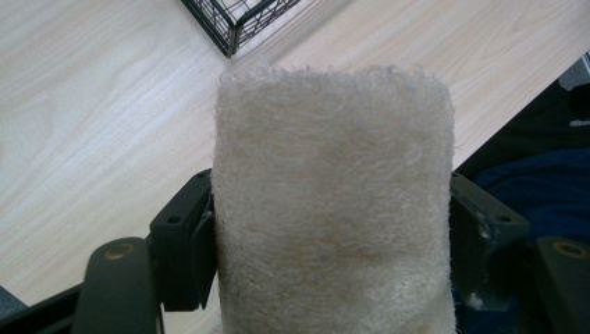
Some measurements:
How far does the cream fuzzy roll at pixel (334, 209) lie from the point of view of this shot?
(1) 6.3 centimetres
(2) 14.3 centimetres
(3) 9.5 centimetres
(1) 6.3 centimetres
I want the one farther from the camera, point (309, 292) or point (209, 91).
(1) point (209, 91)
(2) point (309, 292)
(1) point (209, 91)
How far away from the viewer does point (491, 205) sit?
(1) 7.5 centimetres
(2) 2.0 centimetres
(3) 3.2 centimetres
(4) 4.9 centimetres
(1) 7.5 centimetres
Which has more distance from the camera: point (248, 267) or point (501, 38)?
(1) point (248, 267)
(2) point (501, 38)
(2) point (501, 38)
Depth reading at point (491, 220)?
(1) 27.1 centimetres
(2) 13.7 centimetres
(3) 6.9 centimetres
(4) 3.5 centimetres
(3) 6.9 centimetres
